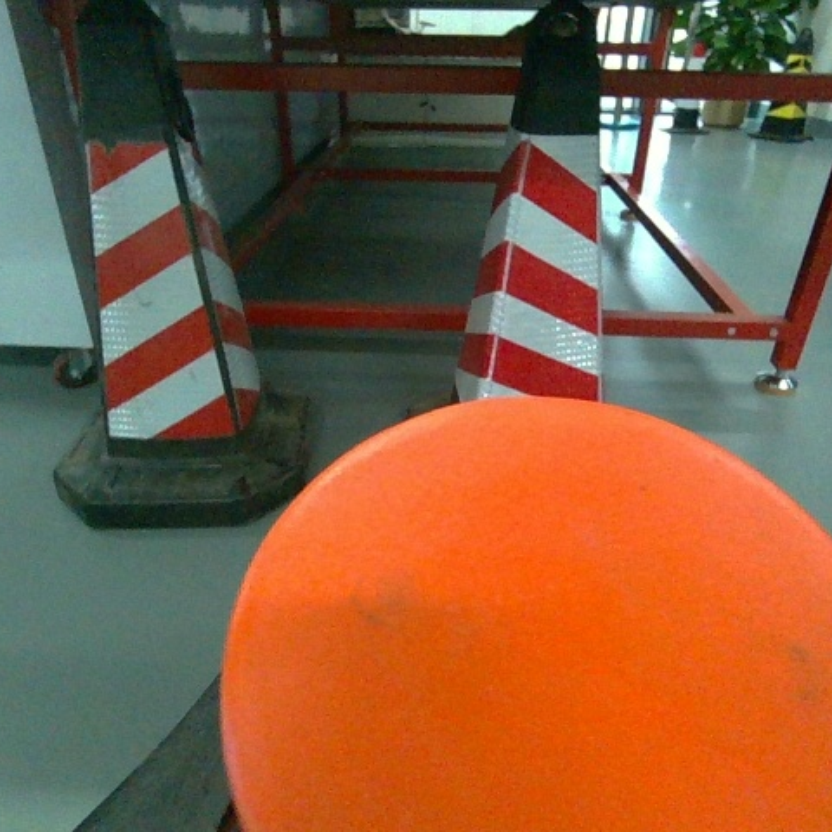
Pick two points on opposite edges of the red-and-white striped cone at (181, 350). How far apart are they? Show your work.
Real size: about 57.9 cm
Edge pixels: (181, 89), (181, 524)
Apparent size = 524 - 89 = 435 px
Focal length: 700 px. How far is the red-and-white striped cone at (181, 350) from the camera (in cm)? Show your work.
Distance from the camera = focal length * real size / apparent size = 700 * 57.9 / 435 = 93.2 cm
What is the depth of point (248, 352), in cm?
107.8
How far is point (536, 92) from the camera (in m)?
0.865
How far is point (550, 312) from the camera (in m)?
0.979
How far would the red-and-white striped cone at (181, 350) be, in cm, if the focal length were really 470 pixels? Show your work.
Distance from the camera = focal length * real size / apparent size = 470 * 57.9 / 435 = 62.6 cm
